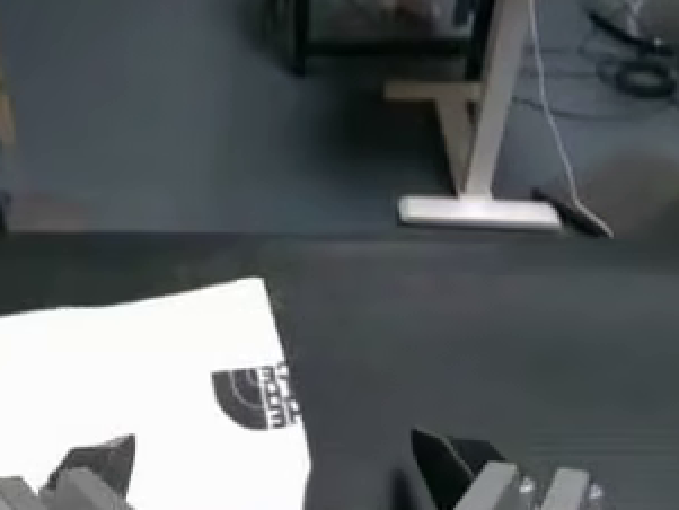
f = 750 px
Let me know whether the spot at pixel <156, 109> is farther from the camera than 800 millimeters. Yes
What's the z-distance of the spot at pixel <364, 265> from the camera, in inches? 11.8 inches
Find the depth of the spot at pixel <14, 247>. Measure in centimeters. 29.5 centimeters
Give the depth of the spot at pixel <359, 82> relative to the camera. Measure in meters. 2.090 meters
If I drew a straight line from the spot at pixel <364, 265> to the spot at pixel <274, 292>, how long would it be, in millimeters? 39 millimeters
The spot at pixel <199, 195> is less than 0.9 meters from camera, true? No
